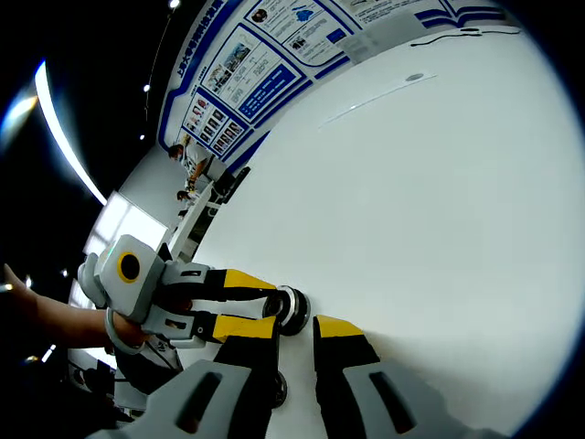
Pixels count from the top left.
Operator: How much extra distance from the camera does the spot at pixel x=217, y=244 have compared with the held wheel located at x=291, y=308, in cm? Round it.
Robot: Around 30 cm deeper.
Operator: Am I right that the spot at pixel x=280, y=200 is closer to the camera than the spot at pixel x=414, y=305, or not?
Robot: no
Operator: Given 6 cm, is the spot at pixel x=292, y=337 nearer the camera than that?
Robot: no
